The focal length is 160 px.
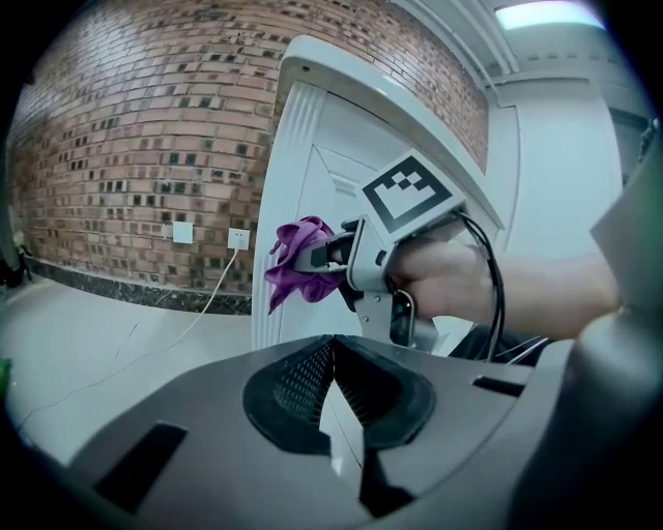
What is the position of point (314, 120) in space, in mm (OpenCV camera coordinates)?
(-23, -194, 169)

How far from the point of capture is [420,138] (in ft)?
0.701

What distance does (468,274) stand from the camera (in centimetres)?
9.1

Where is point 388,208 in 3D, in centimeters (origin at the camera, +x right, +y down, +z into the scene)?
(4.1, -3.9, 10.6)

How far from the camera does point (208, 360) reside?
432 mm

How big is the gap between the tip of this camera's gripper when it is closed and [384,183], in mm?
120

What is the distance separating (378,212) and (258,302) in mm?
221

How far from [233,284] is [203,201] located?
37.8 cm

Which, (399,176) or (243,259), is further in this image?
(243,259)

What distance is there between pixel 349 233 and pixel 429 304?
3.52 inches

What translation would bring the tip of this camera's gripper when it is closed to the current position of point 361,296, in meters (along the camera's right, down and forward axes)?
(0.019, -0.021, 0.031)

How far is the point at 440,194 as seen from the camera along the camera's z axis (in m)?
0.086

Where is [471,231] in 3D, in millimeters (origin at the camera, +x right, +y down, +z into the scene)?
(106, -23, 94)

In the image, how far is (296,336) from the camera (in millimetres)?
291

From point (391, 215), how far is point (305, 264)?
4.22 inches

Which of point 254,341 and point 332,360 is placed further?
point 254,341

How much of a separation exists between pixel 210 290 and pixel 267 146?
2.203 feet

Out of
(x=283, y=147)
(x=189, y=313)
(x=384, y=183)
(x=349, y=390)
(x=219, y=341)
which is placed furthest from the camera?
(x=189, y=313)

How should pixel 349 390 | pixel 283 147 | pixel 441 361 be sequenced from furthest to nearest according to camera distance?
pixel 283 147, pixel 349 390, pixel 441 361

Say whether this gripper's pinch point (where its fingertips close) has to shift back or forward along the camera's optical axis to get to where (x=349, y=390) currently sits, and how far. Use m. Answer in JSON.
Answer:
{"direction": "back", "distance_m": 0.024}

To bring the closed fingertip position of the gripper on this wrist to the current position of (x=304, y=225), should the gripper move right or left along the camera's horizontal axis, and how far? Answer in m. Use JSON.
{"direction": "left", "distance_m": 0.041}

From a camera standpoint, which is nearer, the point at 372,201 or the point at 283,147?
the point at 372,201

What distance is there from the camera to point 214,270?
59.6cm

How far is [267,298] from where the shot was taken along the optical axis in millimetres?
237

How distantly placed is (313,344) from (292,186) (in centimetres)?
18.9

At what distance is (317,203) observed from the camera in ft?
0.708

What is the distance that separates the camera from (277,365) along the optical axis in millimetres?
63
